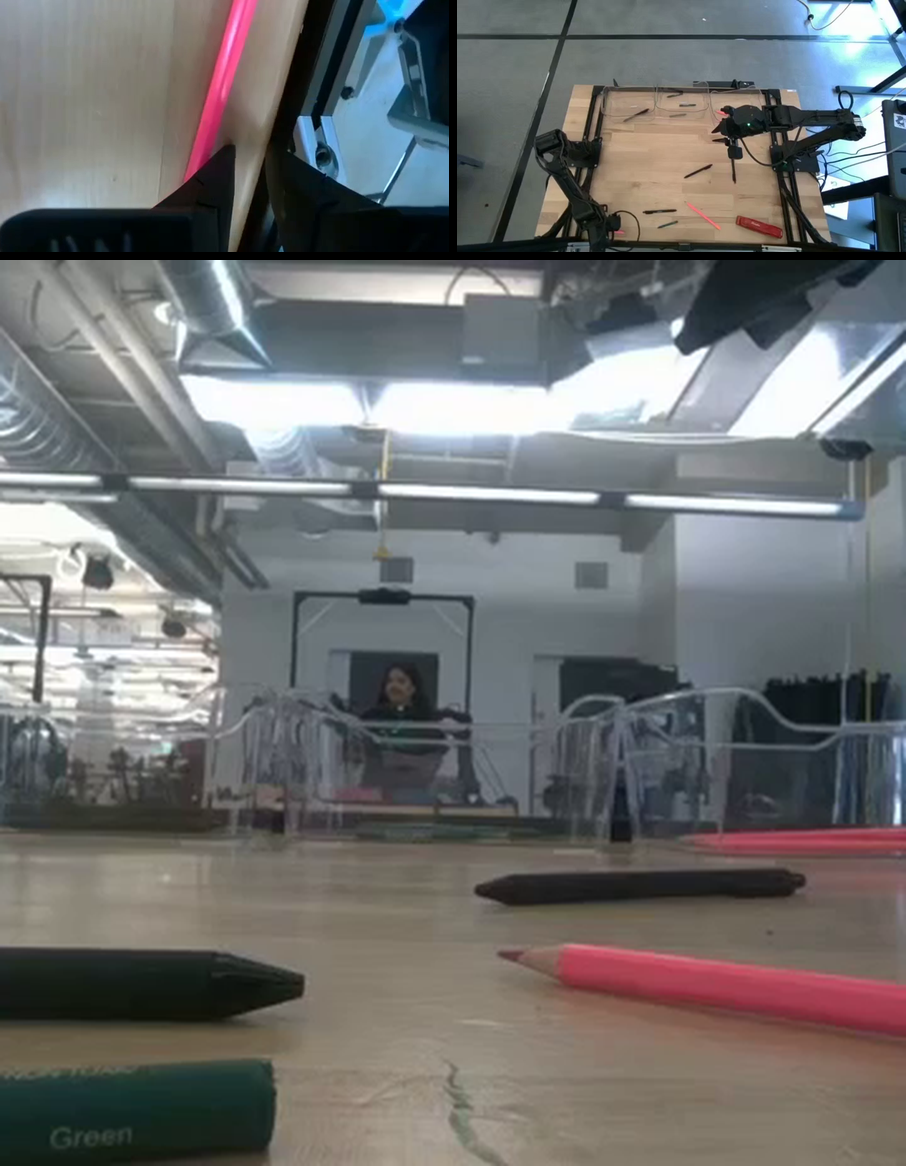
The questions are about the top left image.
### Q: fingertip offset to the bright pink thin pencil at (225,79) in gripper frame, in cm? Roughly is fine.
The hand-frame displacement from the fingertips to the bright pink thin pencil at (225,79) is 1 cm left, 4 cm up and 1 cm back.

